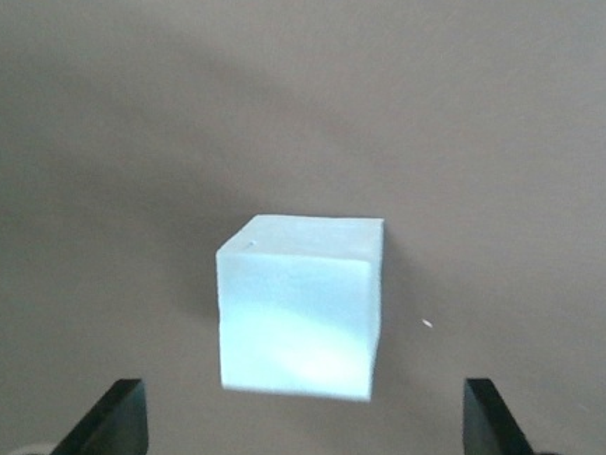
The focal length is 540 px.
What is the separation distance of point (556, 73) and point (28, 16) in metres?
0.247

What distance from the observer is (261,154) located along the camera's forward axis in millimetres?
261

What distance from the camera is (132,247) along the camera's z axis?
0.286 m

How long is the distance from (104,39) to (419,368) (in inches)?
8.84

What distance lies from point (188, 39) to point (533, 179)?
17.3 cm

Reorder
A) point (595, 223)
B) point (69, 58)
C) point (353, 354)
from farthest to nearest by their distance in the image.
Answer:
point (69, 58), point (595, 223), point (353, 354)

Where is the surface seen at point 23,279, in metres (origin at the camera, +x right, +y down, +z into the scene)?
(-0.152, 0.028, 0.303)

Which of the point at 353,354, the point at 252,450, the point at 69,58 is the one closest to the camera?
the point at 353,354

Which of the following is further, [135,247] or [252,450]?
[252,450]

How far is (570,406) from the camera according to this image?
0.270m

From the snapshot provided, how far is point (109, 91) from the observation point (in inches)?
10.42

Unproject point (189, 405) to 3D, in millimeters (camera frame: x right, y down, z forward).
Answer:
(-63, 98, 307)

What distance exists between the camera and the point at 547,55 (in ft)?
0.744

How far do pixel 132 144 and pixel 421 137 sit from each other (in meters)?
0.141

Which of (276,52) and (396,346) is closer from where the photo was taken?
(276,52)

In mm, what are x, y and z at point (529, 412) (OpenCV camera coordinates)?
(116, 95, 275)

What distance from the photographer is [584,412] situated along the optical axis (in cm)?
27.0

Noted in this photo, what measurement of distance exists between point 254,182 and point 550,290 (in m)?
0.152

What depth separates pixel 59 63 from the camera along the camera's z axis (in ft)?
0.869

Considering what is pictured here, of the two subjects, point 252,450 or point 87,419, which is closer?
point 87,419

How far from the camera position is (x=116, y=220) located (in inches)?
11.15

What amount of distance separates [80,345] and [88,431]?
0.198 m

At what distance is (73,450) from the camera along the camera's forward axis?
12.0 centimetres
